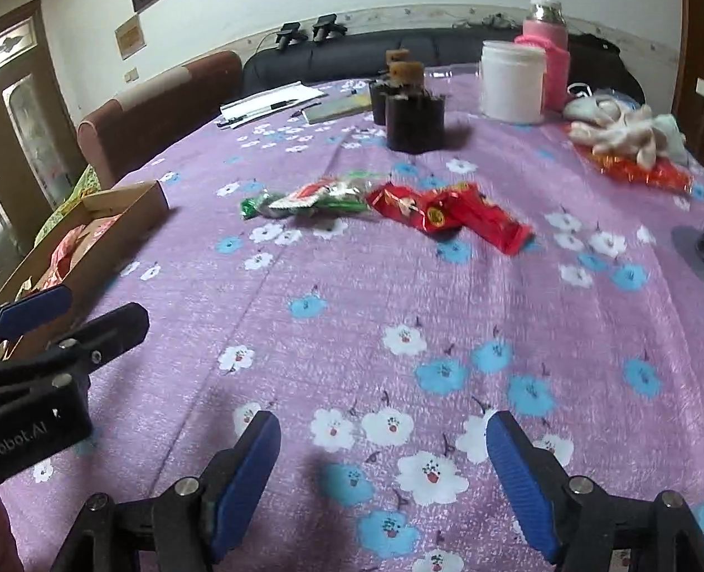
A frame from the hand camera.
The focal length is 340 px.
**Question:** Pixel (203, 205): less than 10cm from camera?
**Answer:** No.

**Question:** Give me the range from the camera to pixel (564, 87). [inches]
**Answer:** The estimated depth of pixel (564, 87) from the camera is 15.0in.

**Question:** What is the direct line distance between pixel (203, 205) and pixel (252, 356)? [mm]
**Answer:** Pixel (203, 205) and pixel (252, 356) are 214mm apart.

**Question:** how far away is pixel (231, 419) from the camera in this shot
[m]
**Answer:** Pixel (231, 419) lies at roughly 0.147m from the camera.

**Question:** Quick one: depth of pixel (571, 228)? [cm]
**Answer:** Seen from the camera, pixel (571, 228) lies at a depth of 20.6cm.

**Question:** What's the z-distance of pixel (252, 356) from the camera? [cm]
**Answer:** The depth of pixel (252, 356) is 17.3cm.

